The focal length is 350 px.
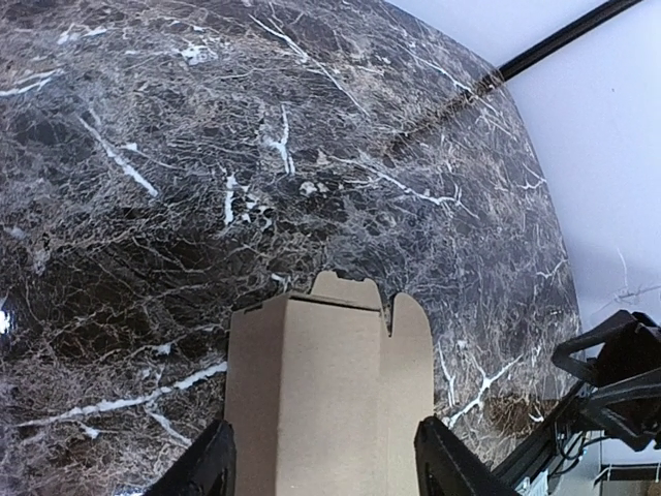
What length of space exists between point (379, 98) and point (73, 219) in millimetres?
337

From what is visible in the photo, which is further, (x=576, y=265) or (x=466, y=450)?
(x=576, y=265)

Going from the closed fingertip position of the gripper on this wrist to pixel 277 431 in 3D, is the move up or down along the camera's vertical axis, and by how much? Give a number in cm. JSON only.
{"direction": "down", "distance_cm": 2.0}

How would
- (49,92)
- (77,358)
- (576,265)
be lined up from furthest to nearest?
1. (576,265)
2. (49,92)
3. (77,358)

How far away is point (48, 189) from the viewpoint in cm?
17.9

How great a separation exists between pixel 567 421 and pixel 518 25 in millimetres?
795

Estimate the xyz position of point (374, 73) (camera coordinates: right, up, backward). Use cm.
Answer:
(6.4, 21.4, -39.4)

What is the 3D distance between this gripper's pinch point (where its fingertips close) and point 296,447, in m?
0.049

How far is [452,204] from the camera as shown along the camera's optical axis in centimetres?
40.2

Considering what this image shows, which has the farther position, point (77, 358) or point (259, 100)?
point (259, 100)

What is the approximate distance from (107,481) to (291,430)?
0.133m

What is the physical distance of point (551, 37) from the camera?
0.621 metres

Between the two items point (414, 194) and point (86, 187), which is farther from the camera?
point (414, 194)

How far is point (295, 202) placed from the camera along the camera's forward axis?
0.280m

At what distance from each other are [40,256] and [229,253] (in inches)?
5.06

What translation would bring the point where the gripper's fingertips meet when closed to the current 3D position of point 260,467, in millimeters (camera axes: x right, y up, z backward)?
(-29, -42, -43)

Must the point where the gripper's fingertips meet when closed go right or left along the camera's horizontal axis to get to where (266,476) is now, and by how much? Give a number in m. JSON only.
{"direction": "left", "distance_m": 0.026}

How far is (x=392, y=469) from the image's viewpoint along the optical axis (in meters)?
0.260

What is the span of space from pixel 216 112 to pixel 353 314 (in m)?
0.199

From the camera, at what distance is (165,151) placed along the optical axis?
0.231m

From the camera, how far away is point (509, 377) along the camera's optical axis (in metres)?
0.385

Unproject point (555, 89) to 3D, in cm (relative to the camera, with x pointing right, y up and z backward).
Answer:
(56.1, 38.4, -66.3)

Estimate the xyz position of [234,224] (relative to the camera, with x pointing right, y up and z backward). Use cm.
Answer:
(-6.2, 1.8, -24.7)

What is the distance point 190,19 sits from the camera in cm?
27.1

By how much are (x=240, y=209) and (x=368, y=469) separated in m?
0.189

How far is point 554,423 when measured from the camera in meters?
0.423

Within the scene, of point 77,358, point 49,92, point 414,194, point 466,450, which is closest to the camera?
point 466,450
